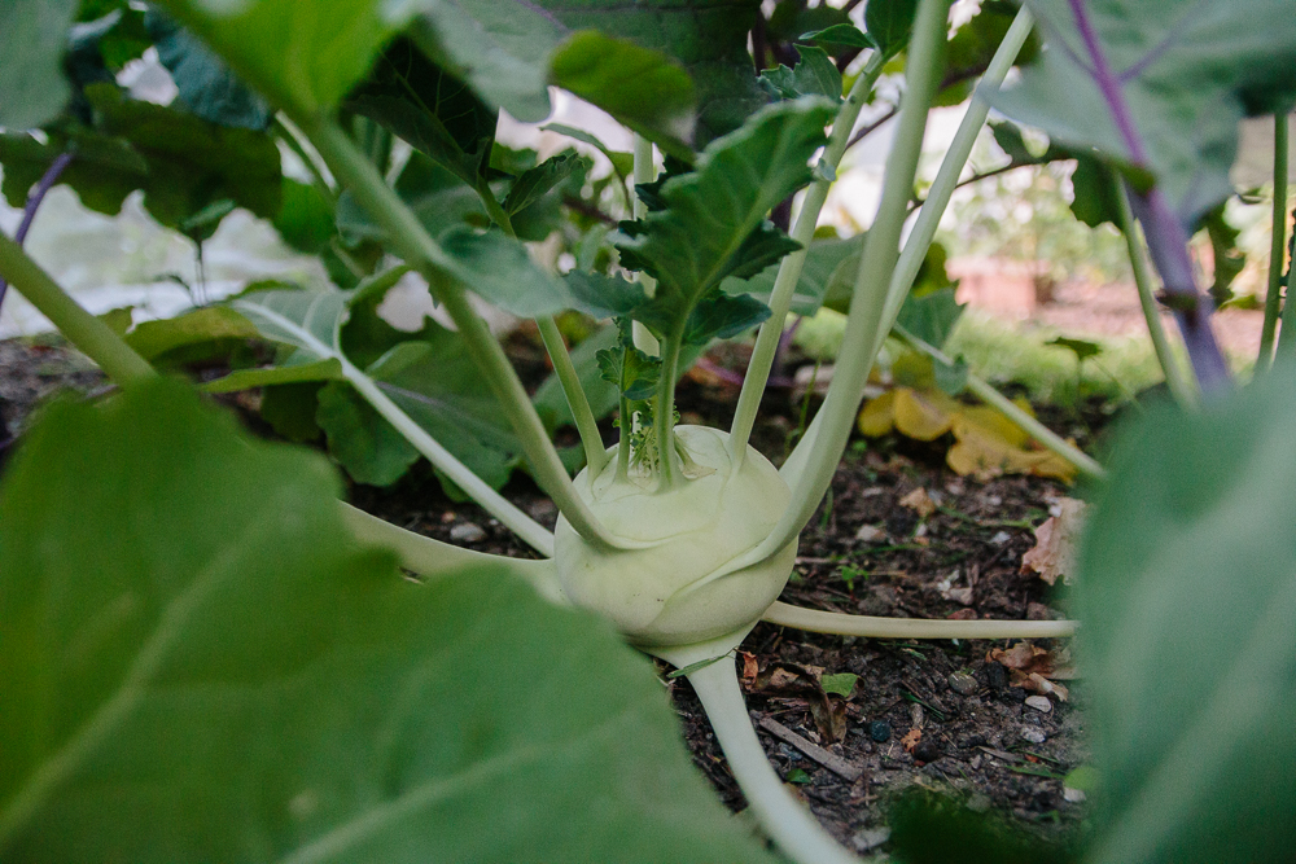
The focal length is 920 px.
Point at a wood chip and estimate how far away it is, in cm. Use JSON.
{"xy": [811, 750], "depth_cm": 29.3}
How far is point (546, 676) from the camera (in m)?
0.18
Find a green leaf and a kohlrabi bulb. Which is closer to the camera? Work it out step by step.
Green leaf: at (725, 207), depth ≈ 22.4 cm
Kohlrabi bulb: at (681, 545), depth ≈ 28.4 cm
Comparison: 22.4 < 28.4
Closer: green leaf
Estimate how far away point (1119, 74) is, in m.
0.20
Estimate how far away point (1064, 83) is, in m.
0.20
